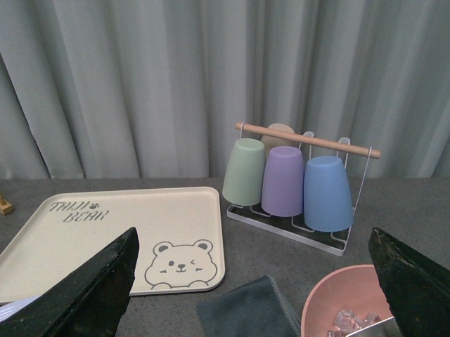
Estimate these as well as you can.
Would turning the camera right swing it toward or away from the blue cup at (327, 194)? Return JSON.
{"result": "toward"}
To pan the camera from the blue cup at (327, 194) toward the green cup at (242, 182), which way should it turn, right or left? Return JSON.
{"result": "left"}
